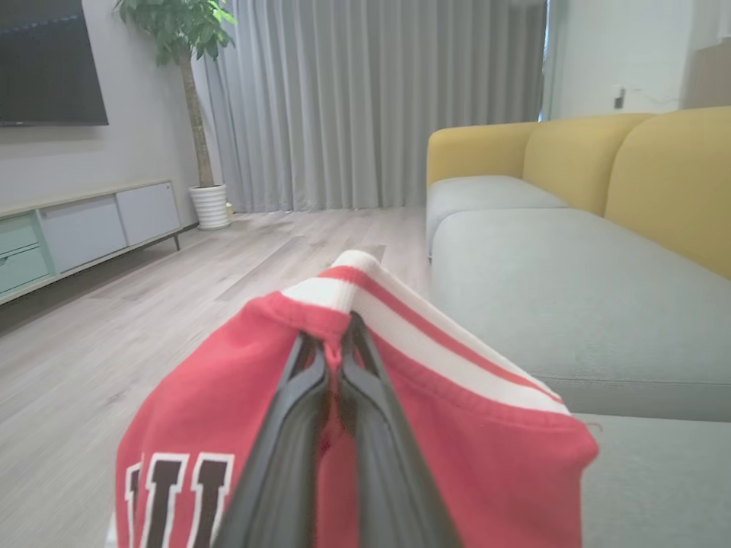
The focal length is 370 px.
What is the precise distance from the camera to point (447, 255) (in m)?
1.092

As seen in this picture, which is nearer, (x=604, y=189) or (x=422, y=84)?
(x=604, y=189)

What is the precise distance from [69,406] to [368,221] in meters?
2.516

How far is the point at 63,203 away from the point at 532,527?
2221mm

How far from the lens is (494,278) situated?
0.803 metres

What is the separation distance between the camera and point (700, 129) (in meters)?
1.003

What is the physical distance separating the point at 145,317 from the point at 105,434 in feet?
2.472

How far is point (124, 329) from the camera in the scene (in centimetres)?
143.7

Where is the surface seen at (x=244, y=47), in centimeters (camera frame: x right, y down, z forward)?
(-114.2, -214.9, 348.4)

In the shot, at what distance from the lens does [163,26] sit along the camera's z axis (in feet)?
8.693

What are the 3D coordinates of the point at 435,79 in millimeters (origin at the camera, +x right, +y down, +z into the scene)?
(605, -1710, 3391)

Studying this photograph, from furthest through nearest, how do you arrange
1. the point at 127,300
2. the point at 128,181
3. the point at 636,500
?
the point at 128,181 → the point at 127,300 → the point at 636,500

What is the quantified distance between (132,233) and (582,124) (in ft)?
8.013

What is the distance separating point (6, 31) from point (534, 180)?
290.3cm

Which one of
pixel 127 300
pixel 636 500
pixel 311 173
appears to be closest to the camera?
pixel 636 500

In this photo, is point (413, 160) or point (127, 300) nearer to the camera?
point (127, 300)

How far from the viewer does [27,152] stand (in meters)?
1.829

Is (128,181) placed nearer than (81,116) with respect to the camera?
No

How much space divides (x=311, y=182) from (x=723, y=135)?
10.678ft

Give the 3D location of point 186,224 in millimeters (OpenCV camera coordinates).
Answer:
(-1600, -441, 3208)

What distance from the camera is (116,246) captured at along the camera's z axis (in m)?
2.016

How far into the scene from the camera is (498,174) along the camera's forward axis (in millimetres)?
2674

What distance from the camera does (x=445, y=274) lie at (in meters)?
1.008
